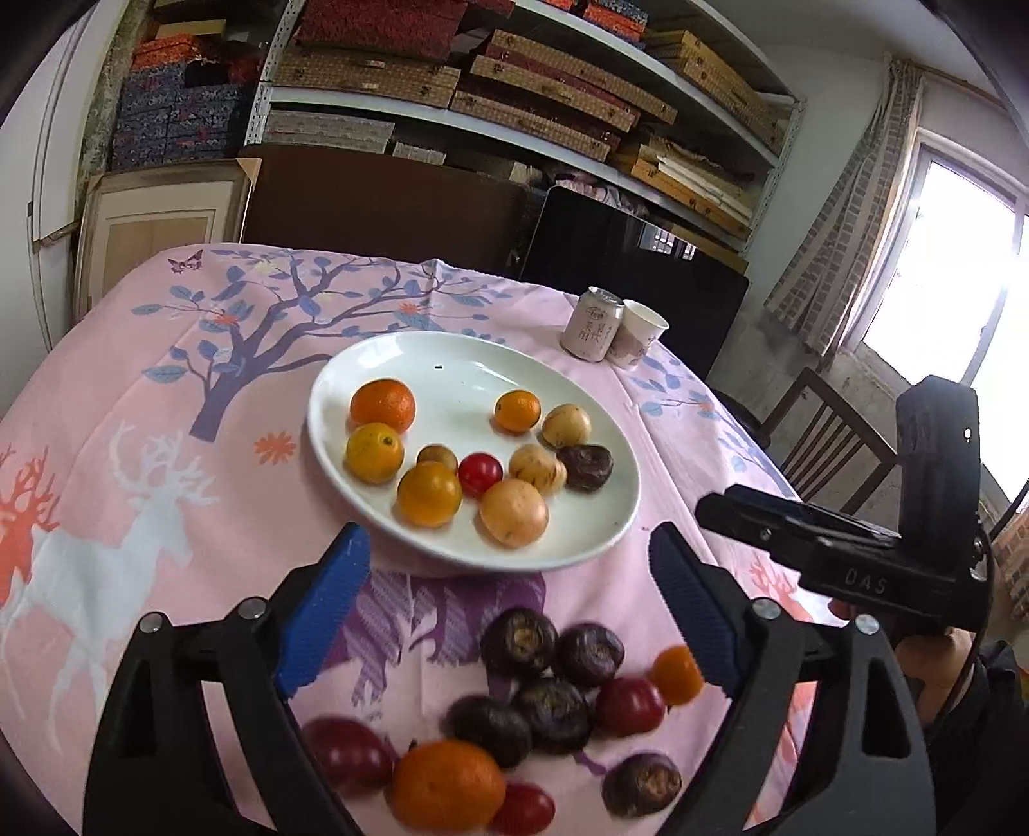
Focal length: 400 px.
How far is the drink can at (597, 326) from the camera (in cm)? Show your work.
Physical size ≈ 6.3 cm
Edge pixels: (572, 314), (615, 334)
Size in pixels = sqrt((615 - 572)^2 + (334 - 314)^2) = 47 px
Depth = focal length * physical size / size in pixels = 400 * 6.3 / 47 = 53.6 cm
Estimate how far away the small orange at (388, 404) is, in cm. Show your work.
Physical size ≈ 4.4 cm
Edge pixels: (352, 397), (415, 409)
Size in pixels = sqrt((415 - 352)^2 + (409 - 397)^2) = 64 px
Depth = focal length * physical size / size in pixels = 400 * 4.4 / 64 = 27.5 cm
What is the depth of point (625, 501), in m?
0.276
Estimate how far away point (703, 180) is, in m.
1.130
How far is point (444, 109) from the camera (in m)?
0.849
